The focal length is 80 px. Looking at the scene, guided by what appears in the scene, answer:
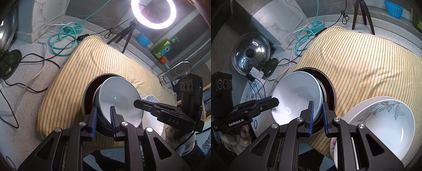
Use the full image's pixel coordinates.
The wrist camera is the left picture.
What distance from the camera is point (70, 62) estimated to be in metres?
0.225

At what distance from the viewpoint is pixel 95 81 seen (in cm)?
15.9

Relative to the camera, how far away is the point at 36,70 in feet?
0.626

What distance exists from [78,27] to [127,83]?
0.403 m

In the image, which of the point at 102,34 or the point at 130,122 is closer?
the point at 130,122

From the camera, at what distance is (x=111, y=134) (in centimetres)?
13.2

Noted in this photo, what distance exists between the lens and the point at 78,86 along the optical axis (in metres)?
0.214

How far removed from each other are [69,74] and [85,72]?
0.051 meters

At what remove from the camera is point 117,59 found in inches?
13.59

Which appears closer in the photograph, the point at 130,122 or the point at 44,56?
the point at 130,122

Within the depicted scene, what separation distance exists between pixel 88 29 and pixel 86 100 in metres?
0.486

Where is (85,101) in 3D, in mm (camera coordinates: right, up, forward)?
(-32, -25, 137)

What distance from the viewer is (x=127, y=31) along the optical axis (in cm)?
34.0

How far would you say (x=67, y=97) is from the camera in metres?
0.187

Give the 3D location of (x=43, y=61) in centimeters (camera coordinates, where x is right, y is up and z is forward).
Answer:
(-21.1, 9.0, 21.3)

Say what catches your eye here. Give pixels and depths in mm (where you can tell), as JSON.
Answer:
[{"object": "steel bowl", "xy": [95, 90]}, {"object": "teal cable", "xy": [59, 39]}, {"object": "light blue bowl", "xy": [118, 100], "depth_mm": 175}, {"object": "green soap bottle", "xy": [163, 47], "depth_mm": 436}, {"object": "white floral bowl", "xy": [150, 98], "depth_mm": 279}, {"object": "ring light", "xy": [153, 13]}]

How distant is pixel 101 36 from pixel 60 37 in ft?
0.852
